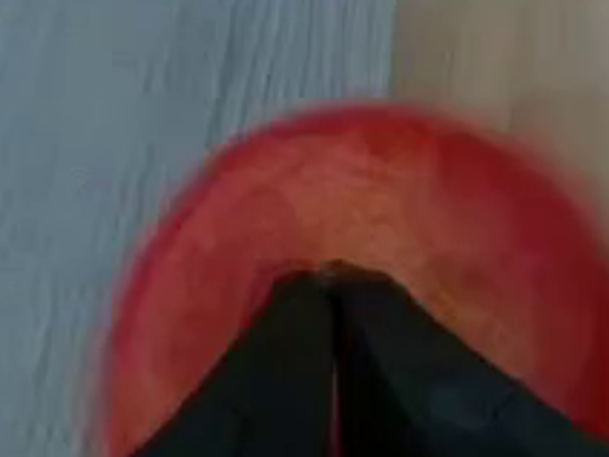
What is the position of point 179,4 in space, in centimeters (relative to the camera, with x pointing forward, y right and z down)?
(22.8, -3.1, -5.6)

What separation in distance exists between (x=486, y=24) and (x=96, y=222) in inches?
3.90

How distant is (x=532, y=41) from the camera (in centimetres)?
20.6

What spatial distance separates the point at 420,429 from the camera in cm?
7.2

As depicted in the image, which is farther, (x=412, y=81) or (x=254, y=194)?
(x=412, y=81)

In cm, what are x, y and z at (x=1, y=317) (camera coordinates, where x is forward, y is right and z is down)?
(20.6, -6.8, 2.0)

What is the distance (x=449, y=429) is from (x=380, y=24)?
157 mm

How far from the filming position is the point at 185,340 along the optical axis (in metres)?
0.121

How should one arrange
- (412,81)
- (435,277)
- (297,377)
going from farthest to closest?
(412,81), (435,277), (297,377)

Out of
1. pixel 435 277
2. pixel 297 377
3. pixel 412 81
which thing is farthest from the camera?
pixel 412 81

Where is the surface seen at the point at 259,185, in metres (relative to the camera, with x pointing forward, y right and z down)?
(0.129, -0.006, -0.006)

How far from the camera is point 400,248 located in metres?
0.121

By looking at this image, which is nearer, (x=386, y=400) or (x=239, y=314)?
(x=386, y=400)

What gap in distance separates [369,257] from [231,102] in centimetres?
10.2

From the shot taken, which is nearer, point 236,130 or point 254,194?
point 254,194

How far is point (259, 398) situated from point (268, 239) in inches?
2.06

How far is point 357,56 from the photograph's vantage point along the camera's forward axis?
213 mm

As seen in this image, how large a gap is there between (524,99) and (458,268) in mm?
92

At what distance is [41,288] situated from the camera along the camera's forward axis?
0.207 m

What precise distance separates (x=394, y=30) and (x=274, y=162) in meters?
0.094

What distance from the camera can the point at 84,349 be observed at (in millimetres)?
199

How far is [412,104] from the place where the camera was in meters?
0.206

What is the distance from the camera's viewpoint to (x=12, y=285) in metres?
0.208
